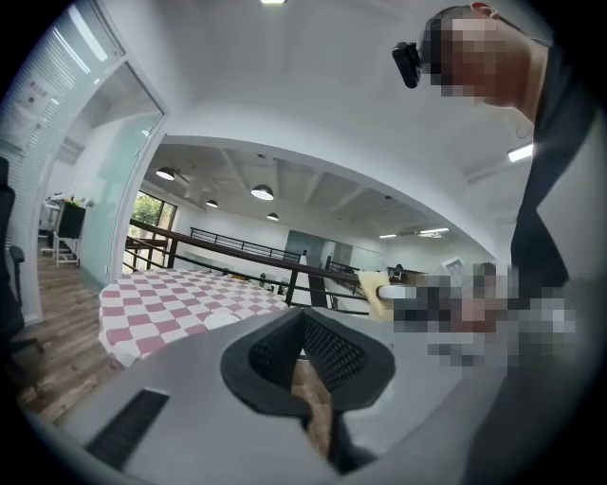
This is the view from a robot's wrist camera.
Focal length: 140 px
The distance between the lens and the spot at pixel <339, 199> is 181.9 inches.
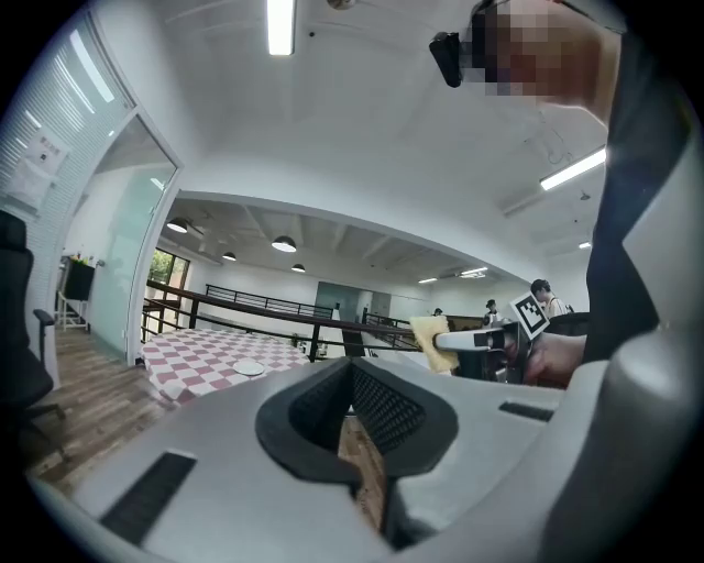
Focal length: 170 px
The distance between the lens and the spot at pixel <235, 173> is 57.8 inches.
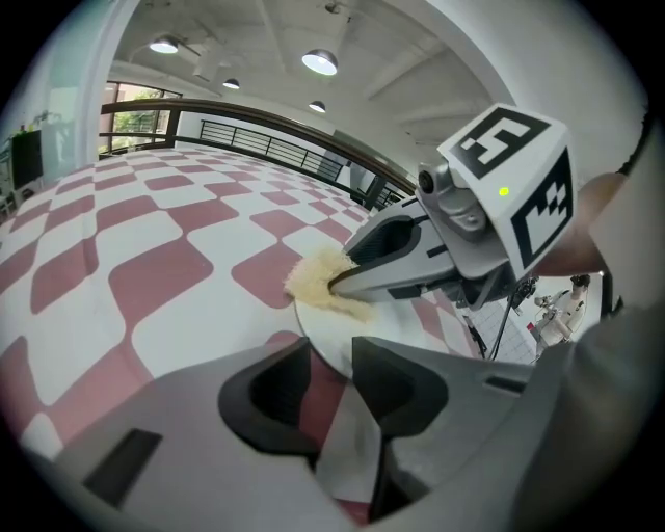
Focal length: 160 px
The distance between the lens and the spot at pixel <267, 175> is 16.5 inches.
